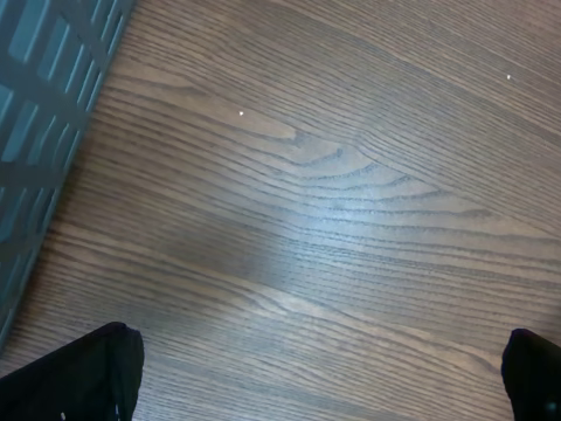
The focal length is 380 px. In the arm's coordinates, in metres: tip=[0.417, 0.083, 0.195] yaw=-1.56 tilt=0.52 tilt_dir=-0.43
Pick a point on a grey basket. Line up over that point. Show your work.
Grey basket: pixel (28, 47)
Going straight down, the gripper lands at: (255, 257)
Gap right in the image ≈ -0.093 m
Gap up in the image ≈ 0.092 m
Image right, in the arm's axes = (cos(yaw), sin(yaw)) = (cos(-1.56), sin(-1.56)) = (0.011, -1.000)
Image up, in the arm's axes = (-sin(yaw), cos(yaw)) = (1.000, 0.011)
Move = gap right × image right + gap up × image up = -0.093 × (0.011, -1.000) + 0.092 × (1.000, 0.011) = (0.091, 0.094) m
Target = tip + move = (0.417, 0.083) + (0.091, 0.094) = (0.508, 0.177) m
Distance to move = √(0.091² + 0.094²) = 0.131 m
Lined up to begin with (within 0.02 m)? 0.131 ≥ 0.02, so no
